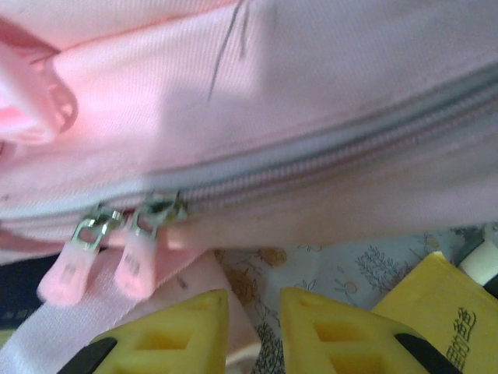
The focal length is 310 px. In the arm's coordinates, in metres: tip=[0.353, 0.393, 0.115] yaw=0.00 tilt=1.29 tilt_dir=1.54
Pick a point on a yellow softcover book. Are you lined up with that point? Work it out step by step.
Yellow softcover book: pixel (436, 300)
Going straight down, the gripper lands at: (247, 333)
Gap right in the image ≈ 0.129 m
Gap up in the image ≈ 0.050 m
Image right, in the arm's axes = (cos(yaw), sin(yaw)) = (cos(0.00), sin(0.00)) = (1.000, 0.000)
Image up, in the arm's axes = (-sin(yaw), cos(yaw)) = (0.000, 1.000)
Move = gap right · image right + gap up · image up = 0.129 · (1.000, 0.000) + 0.050 · (0.000, 1.000) = (0.129, 0.050) m
Goal = tip + move = (0.353, 0.393) + (0.129, 0.050) = (0.482, 0.443) m
Distance to move = √(0.129² + 0.050²) = 0.138 m
Lined up (within 0.02 m)? 0.138 ≥ 0.02, so no
